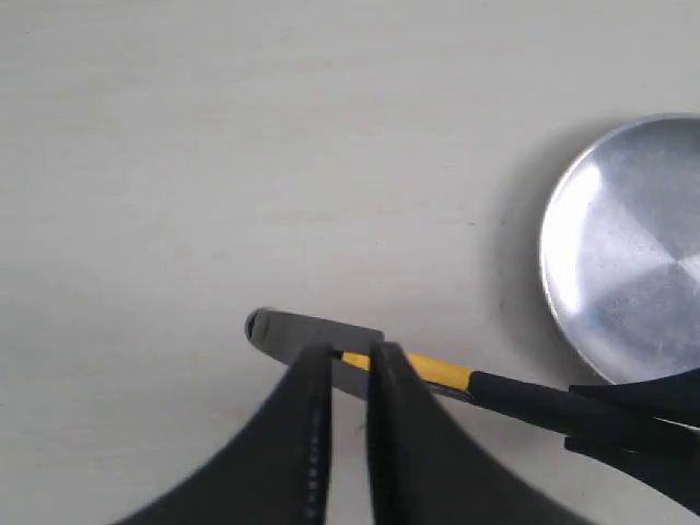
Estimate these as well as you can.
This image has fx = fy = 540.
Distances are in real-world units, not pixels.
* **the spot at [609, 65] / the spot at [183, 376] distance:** 0.394 metres
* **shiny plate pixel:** [628, 253]
